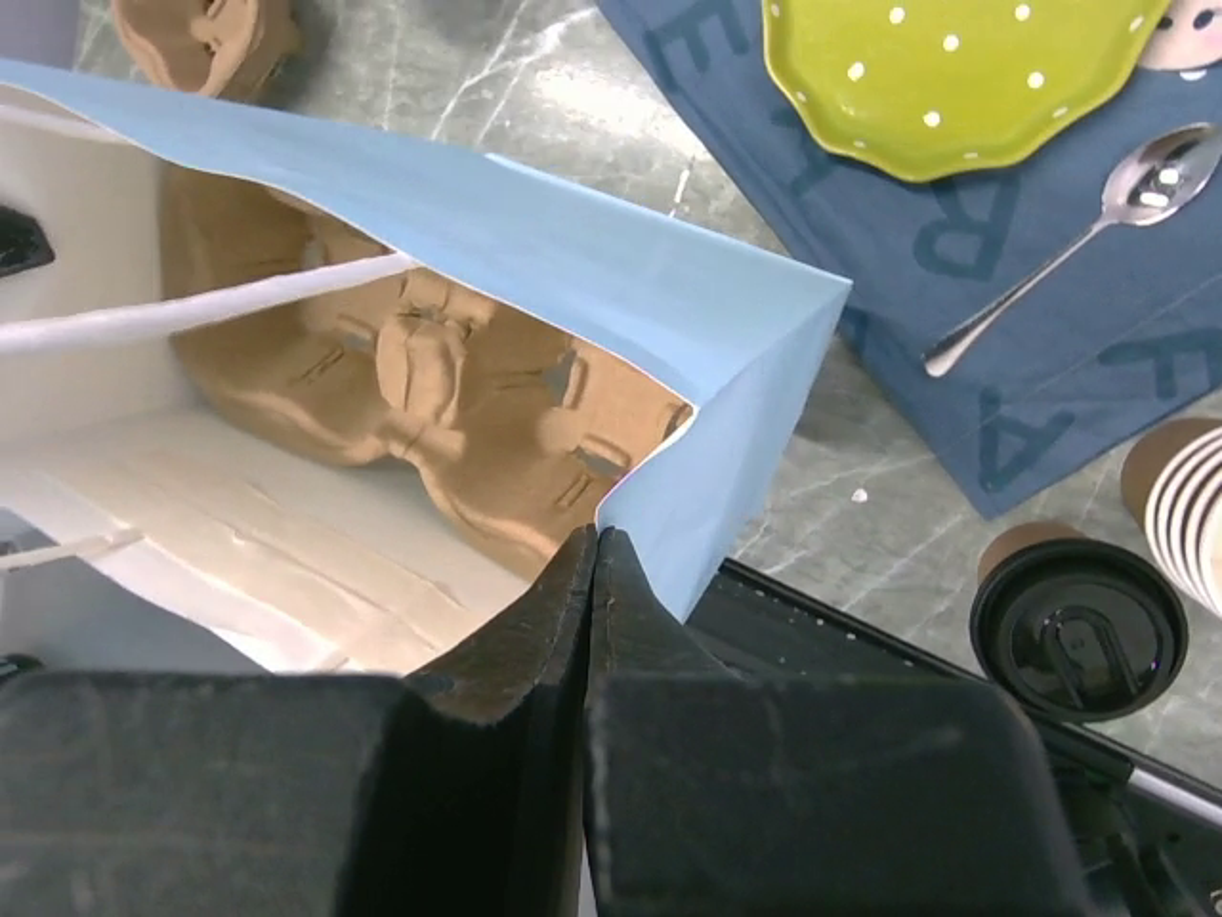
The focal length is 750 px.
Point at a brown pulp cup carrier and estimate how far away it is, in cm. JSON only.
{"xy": [218, 48], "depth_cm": 50.8}
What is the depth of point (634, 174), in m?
0.464
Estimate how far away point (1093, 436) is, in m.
0.408
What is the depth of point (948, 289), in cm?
41.7
